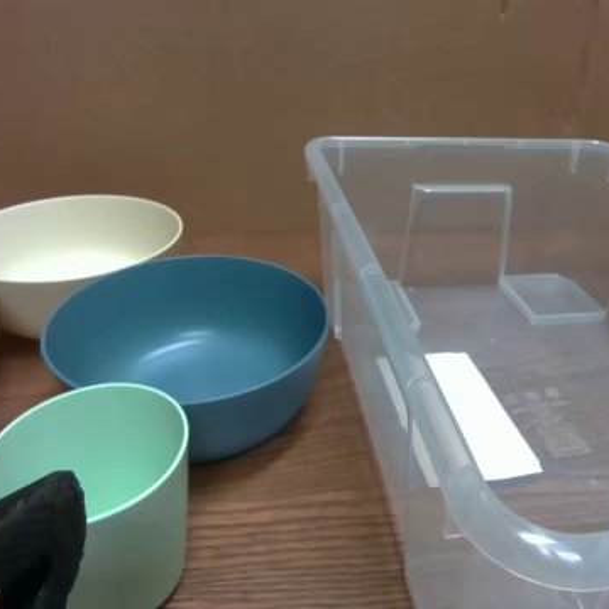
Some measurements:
If I flick the mint cup sideways toward whichever left-or-right border of the image is closest, does it go left or right?
A: left
B: right
A
If this photo were rotated 90 degrees counterclockwise, would the blue bowl at (x=203, y=327) end up nearer the top or bottom?
A: top
B: bottom
B
In photo terms, if a rope tied to the mint cup is pulled leftwards, does the mint cup move away from the centre or toward the centre?
A: toward the centre
B: away from the centre
B
